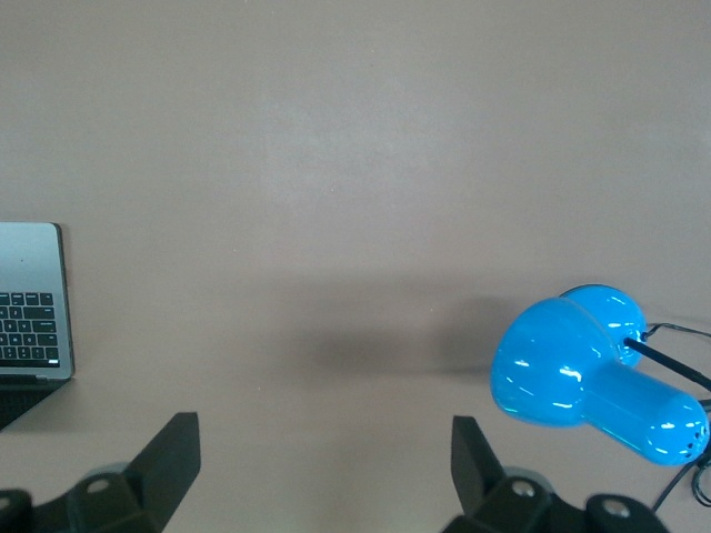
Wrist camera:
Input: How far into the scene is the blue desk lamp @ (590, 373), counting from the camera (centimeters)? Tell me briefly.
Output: Approximately 32.1 centimetres.
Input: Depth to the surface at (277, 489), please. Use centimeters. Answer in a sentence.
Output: That's 60.8 centimetres.
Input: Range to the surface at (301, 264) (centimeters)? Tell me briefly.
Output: Depth: 56.0 centimetres.
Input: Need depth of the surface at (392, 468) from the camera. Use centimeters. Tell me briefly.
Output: Around 60.1 centimetres.
